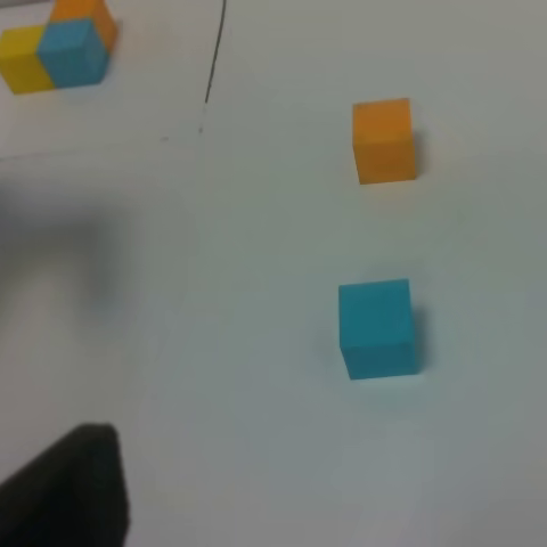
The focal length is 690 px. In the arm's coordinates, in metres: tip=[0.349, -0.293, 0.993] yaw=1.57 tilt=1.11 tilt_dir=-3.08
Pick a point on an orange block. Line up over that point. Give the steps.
Orange block: pixel (383, 145)
Going straight down, the gripper lands: below the picture
Gap right in the picture ~ 0.014 m
Gap up in the picture ~ 0.310 m
Picture right, in the arm's axes = (cos(yaw), sin(yaw)) = (cos(1.57), sin(1.57)) = (0.001, 1.000)
Picture up, in the arm's axes = (-sin(yaw), cos(yaw)) = (-1.000, 0.001)
Move = gap right * picture right + gap up * picture up = 0.014 * (0.001, 1.000) + 0.310 * (-1.000, 0.001) = (-0.310, 0.014) m
Target = tip + move = (0.349, -0.293) + (-0.310, 0.014) = (0.039, -0.279) m
Distance to move = sqrt((-0.310)**2 + 0.014**2) = 0.310 m
Lined up to begin with (within 0.02 m)? 0.310 >= 0.02, so no
